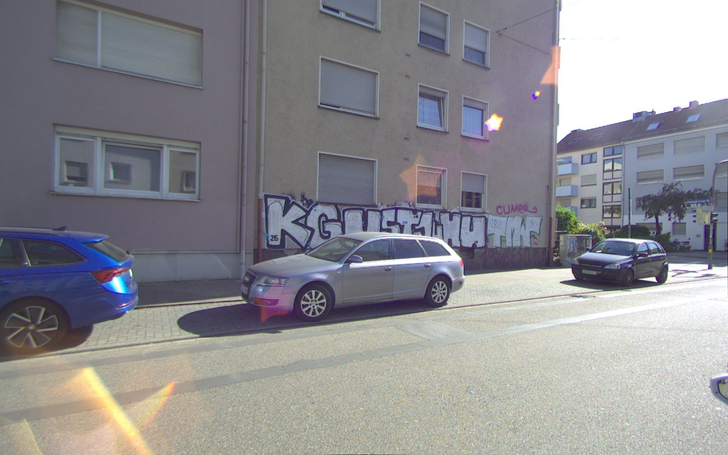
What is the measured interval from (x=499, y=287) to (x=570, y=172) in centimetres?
4701

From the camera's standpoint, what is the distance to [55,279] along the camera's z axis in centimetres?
466

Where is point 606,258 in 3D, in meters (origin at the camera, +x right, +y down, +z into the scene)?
(7.57, 0.85, 11.76)

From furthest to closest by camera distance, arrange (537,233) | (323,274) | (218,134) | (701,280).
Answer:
1. (537,233)
2. (701,280)
3. (218,134)
4. (323,274)

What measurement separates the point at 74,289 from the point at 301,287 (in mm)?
3074

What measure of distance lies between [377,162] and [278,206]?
144 inches

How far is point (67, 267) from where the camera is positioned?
4.82 metres

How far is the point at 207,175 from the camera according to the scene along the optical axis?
9.56 meters

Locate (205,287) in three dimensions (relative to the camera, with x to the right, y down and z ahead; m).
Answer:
(-3.63, 1.24, 8.40)

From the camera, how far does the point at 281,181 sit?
10.6 metres

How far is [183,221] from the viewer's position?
30.5ft

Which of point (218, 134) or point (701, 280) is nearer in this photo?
point (218, 134)

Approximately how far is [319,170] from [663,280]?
12268 mm

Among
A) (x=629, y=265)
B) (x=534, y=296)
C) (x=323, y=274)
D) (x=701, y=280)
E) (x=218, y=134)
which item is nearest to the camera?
(x=323, y=274)

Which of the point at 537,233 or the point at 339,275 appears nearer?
the point at 339,275

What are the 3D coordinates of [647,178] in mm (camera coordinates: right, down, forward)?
(31694, -5675, 42085)

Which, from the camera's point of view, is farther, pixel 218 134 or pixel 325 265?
pixel 218 134

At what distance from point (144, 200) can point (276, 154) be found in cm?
349

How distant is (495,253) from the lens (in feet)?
50.0

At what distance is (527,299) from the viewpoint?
870 centimetres

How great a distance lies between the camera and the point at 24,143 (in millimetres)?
7781

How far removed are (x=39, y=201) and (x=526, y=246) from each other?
16.2 m

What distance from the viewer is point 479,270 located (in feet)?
44.4
